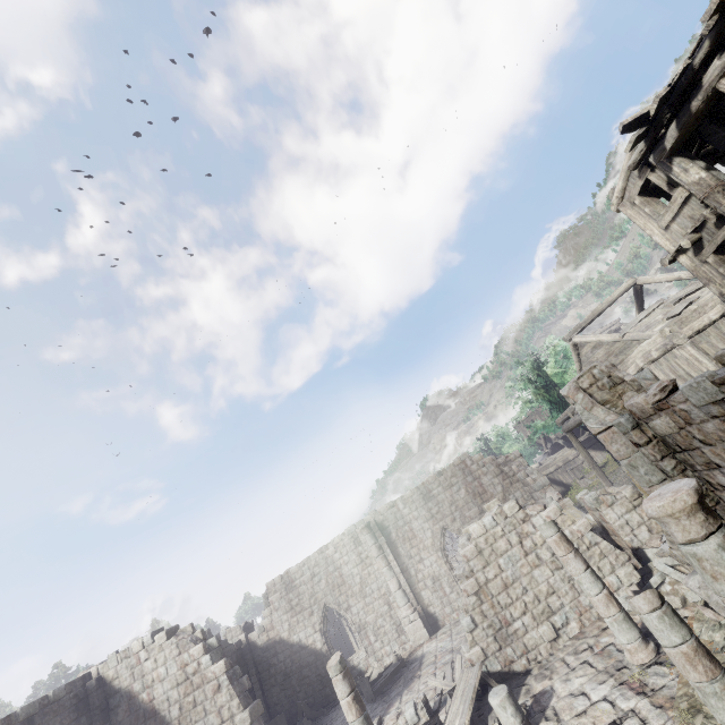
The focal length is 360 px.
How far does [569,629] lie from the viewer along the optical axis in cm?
1122

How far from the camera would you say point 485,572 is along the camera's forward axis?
1217 centimetres

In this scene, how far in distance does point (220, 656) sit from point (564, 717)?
37.1 feet

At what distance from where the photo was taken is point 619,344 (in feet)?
56.4

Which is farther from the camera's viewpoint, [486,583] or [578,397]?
[486,583]

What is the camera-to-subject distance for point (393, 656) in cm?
1802

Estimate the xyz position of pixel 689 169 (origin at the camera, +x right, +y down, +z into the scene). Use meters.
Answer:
(9.01, -5.32, 9.99)

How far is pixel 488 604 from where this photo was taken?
466 inches

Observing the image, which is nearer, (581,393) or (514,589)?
(581,393)

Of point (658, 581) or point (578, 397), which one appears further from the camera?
point (658, 581)

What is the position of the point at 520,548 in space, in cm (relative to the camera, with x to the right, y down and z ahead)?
(533, 629, 1223)

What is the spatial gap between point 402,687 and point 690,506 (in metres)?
17.3

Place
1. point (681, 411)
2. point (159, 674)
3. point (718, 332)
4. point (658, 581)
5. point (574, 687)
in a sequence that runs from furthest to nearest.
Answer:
point (718, 332) > point (159, 674) > point (658, 581) > point (574, 687) > point (681, 411)

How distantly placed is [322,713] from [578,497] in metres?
17.0

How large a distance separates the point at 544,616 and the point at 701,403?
362 inches

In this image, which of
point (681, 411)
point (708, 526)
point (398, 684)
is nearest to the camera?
point (708, 526)

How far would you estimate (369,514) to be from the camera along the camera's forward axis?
22500 millimetres

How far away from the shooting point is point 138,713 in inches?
507

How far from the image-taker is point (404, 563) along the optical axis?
838 inches

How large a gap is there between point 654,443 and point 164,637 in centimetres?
1691

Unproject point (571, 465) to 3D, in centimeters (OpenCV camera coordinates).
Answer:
(1946, 954, 3375)

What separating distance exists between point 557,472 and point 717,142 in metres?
29.7

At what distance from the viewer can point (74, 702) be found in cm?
1266
